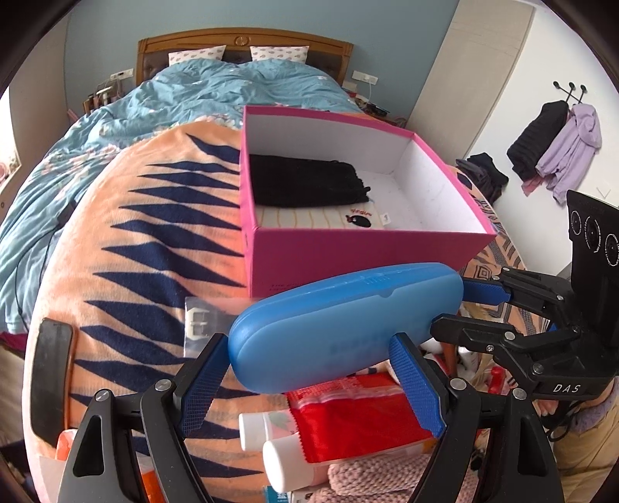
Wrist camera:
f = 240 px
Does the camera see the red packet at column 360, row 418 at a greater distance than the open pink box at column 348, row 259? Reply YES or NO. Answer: NO
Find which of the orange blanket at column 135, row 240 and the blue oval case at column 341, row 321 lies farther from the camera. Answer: the orange blanket
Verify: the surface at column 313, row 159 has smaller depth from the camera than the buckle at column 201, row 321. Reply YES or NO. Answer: NO
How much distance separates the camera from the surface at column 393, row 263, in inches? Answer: 8.8 inches
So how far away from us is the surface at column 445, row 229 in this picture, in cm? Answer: 31.9 centimeters
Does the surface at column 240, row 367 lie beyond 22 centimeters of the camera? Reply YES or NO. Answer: NO
